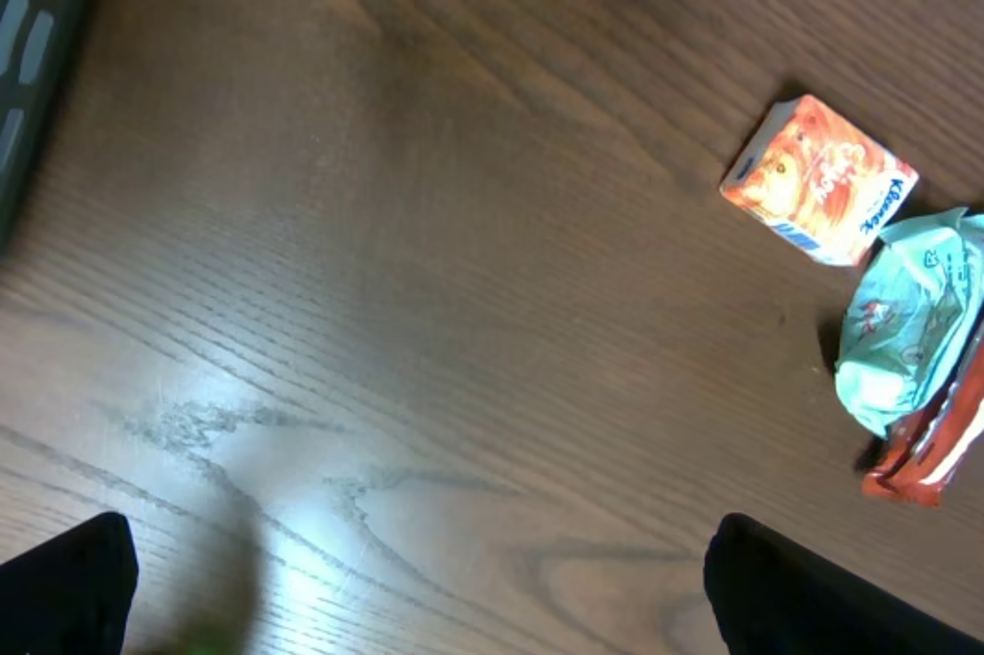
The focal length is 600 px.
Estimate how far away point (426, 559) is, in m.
0.340
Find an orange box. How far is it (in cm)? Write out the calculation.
Pixel: (818, 182)
Opposite edges: (756, 137), (881, 225)
Span in the image = √((881 - 756)² + (225 - 137)²) = 153 px
Actual span ≈ 7.4 cm
Depth = focal length · actual span / span in the image = 600 · 7.4 / 153 = 29.0 cm
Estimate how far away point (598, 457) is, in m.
0.336
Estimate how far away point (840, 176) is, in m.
0.283
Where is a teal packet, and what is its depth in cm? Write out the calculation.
Pixel: (925, 280)
Opposite edges: (863, 427), (957, 209)
Span in the image = √((957 - 863)² + (427 - 209)²) = 237 px
Actual span ≈ 12.2 cm
Depth = focal length · actual span / span in the image = 600 · 12.2 / 237 = 30.9 cm
